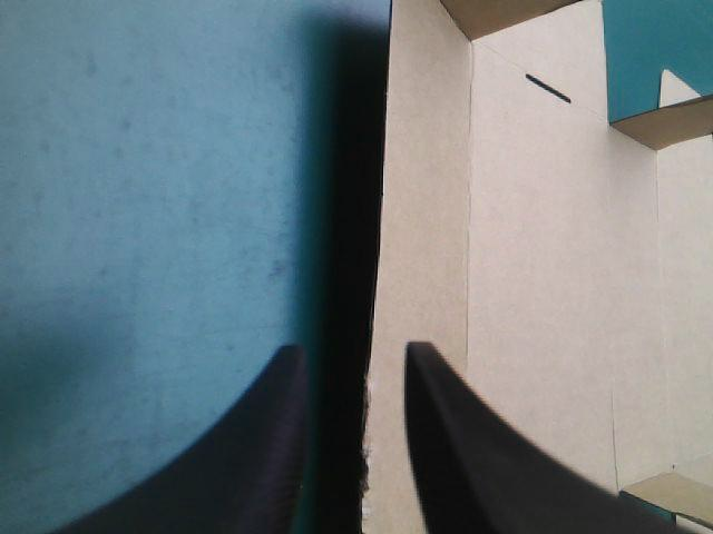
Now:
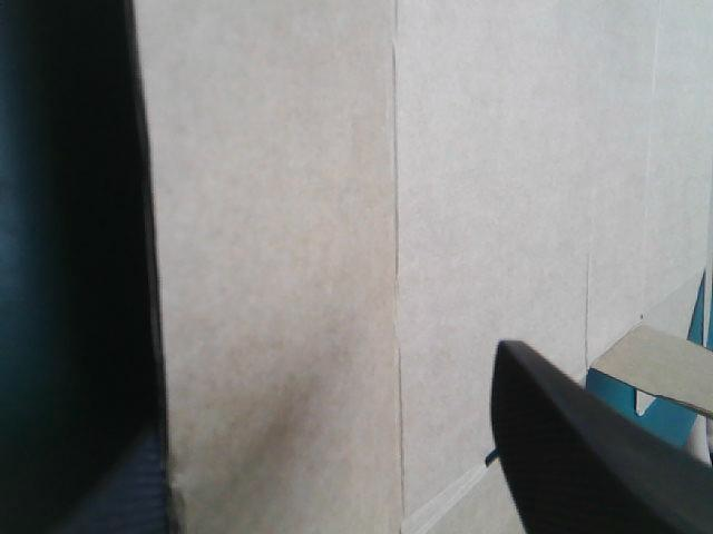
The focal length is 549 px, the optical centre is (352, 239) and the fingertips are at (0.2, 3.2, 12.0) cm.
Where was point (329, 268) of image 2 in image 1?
[431, 326]
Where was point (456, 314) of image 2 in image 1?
[504, 397]
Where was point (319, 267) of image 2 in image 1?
[427, 322]
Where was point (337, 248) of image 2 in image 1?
[435, 318]
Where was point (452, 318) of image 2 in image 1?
[502, 399]
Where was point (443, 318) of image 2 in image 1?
[496, 396]
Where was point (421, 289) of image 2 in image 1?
[481, 371]
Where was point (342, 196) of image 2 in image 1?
[439, 293]
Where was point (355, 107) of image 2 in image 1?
[447, 254]
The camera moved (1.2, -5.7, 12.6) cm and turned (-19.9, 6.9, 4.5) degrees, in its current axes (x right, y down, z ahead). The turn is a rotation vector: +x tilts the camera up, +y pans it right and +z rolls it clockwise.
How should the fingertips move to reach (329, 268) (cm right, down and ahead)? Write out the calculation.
Match in image 1: (431, 326)
Lens distortion: small
Without the rotation = (431, 326) rotated by (19.9, -6.9, -4.5) degrees = (363, 129)
Disparity in y = 129 - 268 = -139 px
Pixels from centre = 129 - 239 = -110 px
Depth = (focal length * move down - pixels from centre * move ahead) / disparity = (549 * (-5.7) - (-110) * 12.6) / (-139) = (-3129.3 - (-1386)) / (-139) = -1743.3 / (-139) = 12.5 cm
Right of the camera = (x - centre x) * depth / focal length = (329 - 352) * 12.5 / 549 = -0.5 cm
Down from the camera = (y - centre y) * depth / focal length = (268 - 239) * 12.5 / 549 = 0.7 cm
Offset = (right, down, depth) - fingertips = (-0.5, 0.7, 12.5) - (0.2, 3.2, 12.0) = (-0.7, -2.5, 0.5) cm
Would the fingertips close on that exact spot? no
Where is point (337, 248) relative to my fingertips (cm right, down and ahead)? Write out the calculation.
Match in image 1: (435, 318)
Lens distortion: small
Without the rotation = (435, 318) rotated by (19.9, -6.9, -4.5) degrees = (367, 121)
Disparity in y = 121 - 248 = -127 px
Pixels from centre = 121 - 239 = -118 px
Depth = (focal length * move down - pixels from centre * move ahead) / disparity = (549 * (-5.7) - (-118) * 12.6) / (-127) = (-3129.3 - (-1486.8)) / (-127) = -1642.5 / (-127) = 12.9 cm
Right of the camera = (x - centre x) * depth / focal length = (337 - 352) * 12.9 / 549 = -0.4 cm
Down from the camera = (y - centre y) * depth / focal length = (248 - 239) * 12.9 / 549 = 0.2 cm
Offset = (right, down, depth) - fingertips = (-0.4, 0.2, 12.9) - (0.2, 3.2, 12.0) = (-0.6, -3.0, 0.9) cm
Would the fingertips close on that exact spot? no
